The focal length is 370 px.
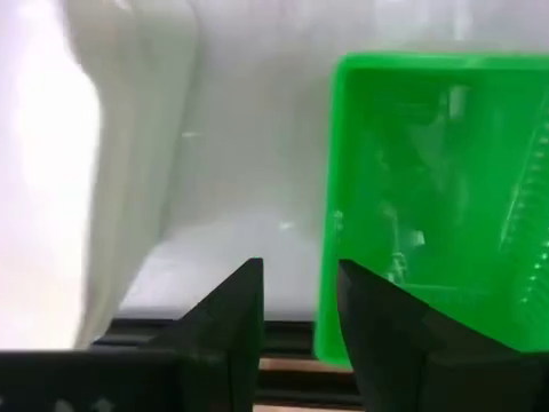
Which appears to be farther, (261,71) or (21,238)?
(21,238)

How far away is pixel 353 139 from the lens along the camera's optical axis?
0.227m

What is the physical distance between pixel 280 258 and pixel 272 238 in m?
0.017

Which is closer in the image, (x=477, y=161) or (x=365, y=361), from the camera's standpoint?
(x=365, y=361)

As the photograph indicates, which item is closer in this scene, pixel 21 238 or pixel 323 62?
pixel 323 62

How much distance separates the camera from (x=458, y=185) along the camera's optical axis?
0.741 ft

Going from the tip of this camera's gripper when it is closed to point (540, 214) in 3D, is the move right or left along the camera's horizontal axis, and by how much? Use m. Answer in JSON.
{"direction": "right", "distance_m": 0.128}

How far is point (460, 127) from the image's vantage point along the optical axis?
21.3cm

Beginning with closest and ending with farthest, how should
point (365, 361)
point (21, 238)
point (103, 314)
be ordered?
point (365, 361)
point (103, 314)
point (21, 238)

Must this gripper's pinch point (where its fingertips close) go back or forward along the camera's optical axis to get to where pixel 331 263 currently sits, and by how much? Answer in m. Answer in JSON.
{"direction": "forward", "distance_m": 0.079}

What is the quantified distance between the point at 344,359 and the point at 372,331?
0.150 metres

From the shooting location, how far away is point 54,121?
27.0 centimetres

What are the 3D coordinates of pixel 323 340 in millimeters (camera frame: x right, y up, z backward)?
(27, -75, -207)

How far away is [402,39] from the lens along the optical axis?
0.675 feet

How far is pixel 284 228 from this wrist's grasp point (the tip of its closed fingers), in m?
0.155

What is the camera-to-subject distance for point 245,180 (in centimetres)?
25.7

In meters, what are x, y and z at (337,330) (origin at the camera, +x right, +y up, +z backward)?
(0.035, -0.069, -0.205)

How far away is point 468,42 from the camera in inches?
7.88

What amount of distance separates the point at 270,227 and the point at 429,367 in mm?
211

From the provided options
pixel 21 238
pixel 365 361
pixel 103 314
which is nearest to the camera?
pixel 365 361

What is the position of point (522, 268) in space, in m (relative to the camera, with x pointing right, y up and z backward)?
(0.137, -0.035, -0.205)

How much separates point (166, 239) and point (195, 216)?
0.111ft

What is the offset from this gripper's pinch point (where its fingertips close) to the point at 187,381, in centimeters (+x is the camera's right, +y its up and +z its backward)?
(-1.6, 0.3, 7.4)

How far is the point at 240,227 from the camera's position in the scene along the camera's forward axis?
27.1 centimetres

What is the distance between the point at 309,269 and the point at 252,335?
201mm

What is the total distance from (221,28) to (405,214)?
162mm

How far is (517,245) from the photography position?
0.697ft
